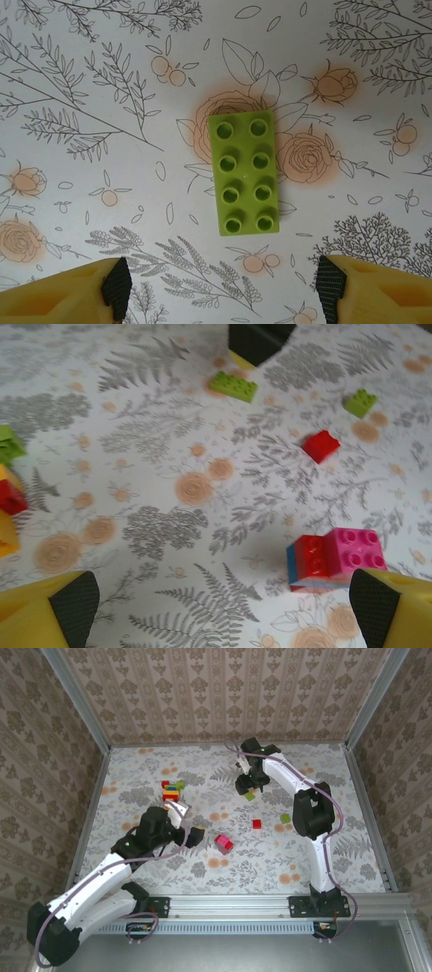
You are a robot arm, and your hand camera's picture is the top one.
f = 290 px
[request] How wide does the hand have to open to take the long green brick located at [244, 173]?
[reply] 3.1 centimetres
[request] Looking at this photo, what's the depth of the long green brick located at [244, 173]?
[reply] 14.6 centimetres
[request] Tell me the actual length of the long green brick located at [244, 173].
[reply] 6.3 centimetres
